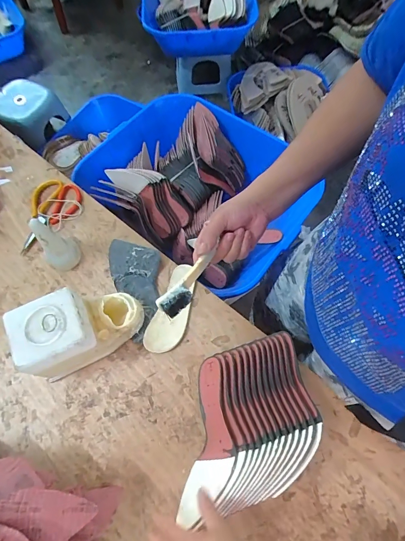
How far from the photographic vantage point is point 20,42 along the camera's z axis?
1.884 m

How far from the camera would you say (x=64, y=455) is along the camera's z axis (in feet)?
1.804

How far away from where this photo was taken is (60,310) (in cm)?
52.3

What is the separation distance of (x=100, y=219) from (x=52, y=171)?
18.4cm

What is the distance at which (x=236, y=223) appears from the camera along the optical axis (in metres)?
0.453

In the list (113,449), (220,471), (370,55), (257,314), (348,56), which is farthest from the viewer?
(348,56)

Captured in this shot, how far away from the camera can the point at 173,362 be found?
0.603 metres

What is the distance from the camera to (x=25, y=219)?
733mm

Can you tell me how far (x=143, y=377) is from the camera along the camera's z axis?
1.962ft

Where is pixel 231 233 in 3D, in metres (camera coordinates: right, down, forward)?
(0.040, -0.052, 0.454)

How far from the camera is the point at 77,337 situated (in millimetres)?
508

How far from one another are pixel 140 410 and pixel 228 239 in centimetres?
34.8

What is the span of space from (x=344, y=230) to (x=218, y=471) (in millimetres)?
412

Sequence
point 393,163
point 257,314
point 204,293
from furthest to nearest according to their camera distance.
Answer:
1. point 257,314
2. point 204,293
3. point 393,163

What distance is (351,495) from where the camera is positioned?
0.519 m

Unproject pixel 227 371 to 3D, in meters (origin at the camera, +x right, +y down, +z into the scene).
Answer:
(0.044, 0.176, 0.567)

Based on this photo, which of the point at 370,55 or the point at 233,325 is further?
the point at 233,325

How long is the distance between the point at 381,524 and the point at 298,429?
19.4 centimetres

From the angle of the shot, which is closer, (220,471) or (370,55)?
(370,55)

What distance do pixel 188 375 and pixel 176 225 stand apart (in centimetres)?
46.0

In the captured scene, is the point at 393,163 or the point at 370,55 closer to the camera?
the point at 393,163

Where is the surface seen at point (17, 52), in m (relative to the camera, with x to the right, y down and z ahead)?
(-1.051, -1.236, 1.846)

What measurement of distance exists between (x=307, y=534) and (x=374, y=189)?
534mm
